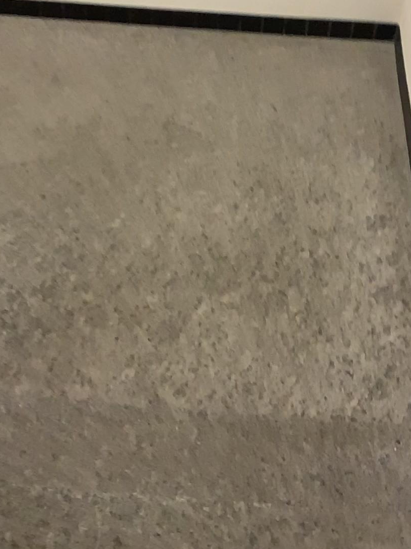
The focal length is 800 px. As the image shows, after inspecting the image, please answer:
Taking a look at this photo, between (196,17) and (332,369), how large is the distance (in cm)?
179

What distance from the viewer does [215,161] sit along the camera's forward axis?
2.99 metres

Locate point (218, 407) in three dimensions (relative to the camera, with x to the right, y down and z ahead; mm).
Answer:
(38, 363, 2264)

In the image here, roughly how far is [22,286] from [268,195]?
3.01 feet

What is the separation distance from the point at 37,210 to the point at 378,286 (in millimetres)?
1200

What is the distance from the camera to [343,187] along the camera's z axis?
291 cm

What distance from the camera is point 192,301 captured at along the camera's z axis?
8.48ft

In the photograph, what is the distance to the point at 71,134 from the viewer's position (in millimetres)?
3065

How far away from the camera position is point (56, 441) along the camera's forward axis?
2.10 meters

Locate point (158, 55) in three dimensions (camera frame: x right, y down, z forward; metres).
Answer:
(-0.20, -0.94, 3.36)

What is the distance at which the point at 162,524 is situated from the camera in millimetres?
1841

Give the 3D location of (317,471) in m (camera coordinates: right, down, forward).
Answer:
(0.28, 0.49, 2.06)

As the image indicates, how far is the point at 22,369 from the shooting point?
240 centimetres

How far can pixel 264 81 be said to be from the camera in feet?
10.7

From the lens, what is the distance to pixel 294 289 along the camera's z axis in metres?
2.62
